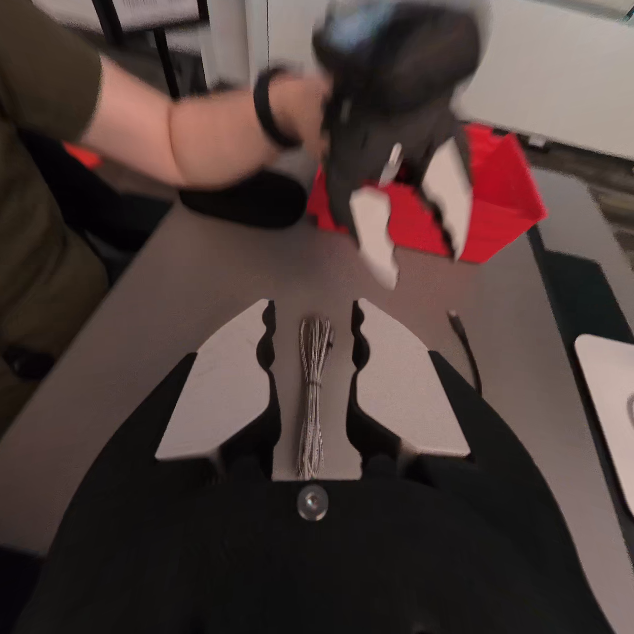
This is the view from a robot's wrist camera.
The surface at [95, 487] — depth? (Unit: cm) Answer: 5.6 cm
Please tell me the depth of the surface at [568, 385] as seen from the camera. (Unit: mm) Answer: 330 mm
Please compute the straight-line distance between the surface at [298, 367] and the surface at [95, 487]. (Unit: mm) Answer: 242 mm
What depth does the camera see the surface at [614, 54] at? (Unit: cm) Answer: 187.7 cm
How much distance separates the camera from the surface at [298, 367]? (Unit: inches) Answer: 11.7 in
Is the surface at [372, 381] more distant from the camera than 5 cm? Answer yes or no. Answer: yes
